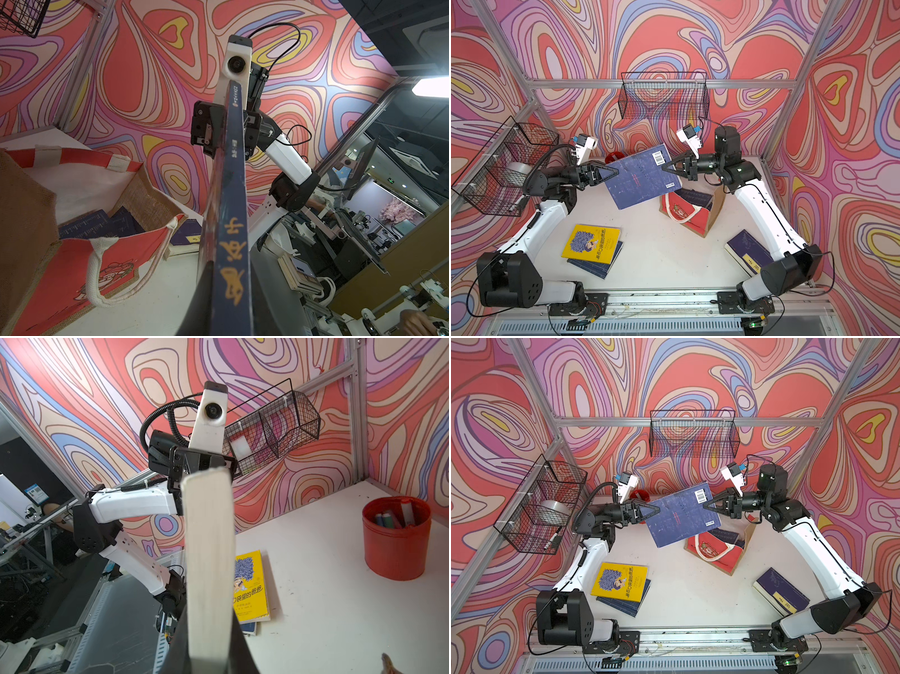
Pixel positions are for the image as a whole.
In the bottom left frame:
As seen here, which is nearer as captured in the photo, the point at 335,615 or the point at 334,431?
the point at 335,615

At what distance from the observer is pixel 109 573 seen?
979 millimetres

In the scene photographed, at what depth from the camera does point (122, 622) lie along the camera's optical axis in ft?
2.26

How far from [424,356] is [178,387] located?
2.013 feet

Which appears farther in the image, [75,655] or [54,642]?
[54,642]

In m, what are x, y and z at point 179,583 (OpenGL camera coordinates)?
(-0.139, -0.220, -0.565)

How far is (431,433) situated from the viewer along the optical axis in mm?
515

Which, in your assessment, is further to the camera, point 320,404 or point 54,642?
point 54,642

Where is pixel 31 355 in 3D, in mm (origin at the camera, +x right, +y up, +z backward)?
(-553, 403, -496)

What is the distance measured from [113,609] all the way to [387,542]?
3.079 ft

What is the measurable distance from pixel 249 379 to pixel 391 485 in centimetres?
59.1

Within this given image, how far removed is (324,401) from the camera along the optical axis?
2.173 ft

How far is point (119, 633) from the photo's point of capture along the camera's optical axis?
0.66 metres

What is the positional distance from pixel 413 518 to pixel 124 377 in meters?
0.83

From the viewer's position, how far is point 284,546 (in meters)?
0.67

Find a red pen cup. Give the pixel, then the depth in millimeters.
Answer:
(397, 542), 417 millimeters

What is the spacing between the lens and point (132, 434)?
633 millimetres

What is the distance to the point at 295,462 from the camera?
0.76m
